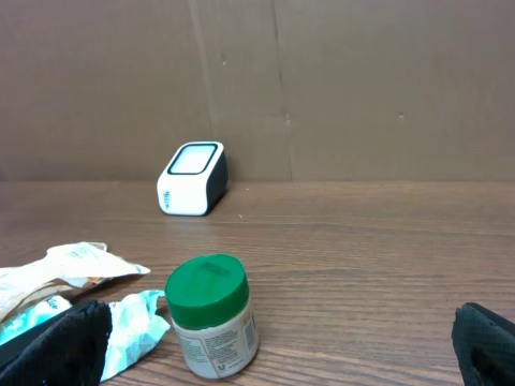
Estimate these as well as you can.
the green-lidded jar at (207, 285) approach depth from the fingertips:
148 mm
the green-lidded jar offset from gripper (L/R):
left: 65 mm
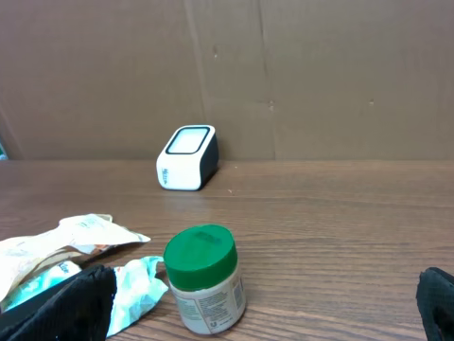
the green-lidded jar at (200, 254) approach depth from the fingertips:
145 mm
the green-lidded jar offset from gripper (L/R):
left: 65 mm
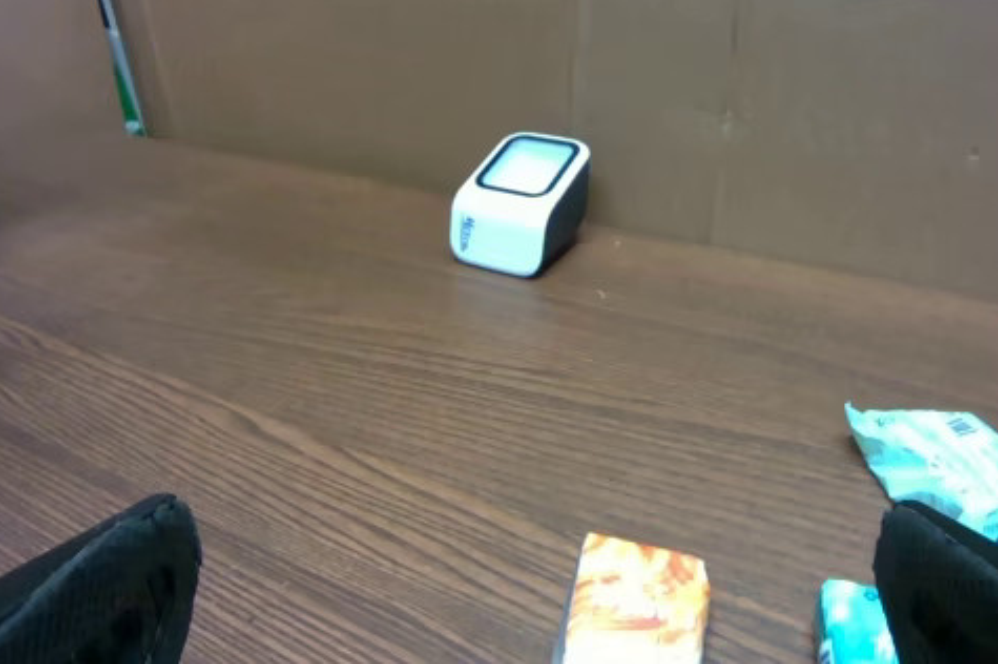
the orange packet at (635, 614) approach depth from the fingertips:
111 mm
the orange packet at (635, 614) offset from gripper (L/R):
right: 31 mm
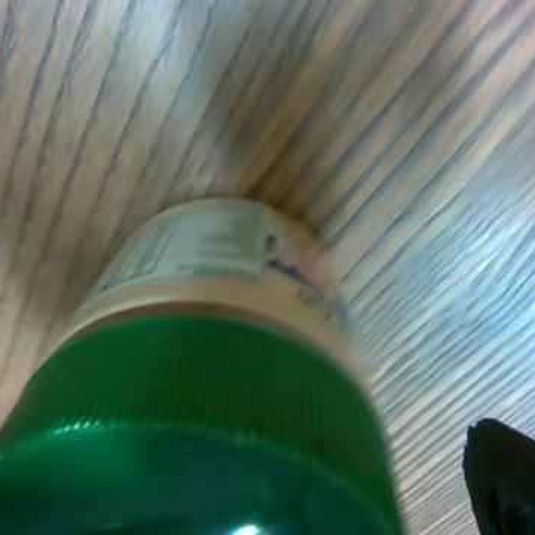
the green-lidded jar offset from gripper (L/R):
left: 5 mm
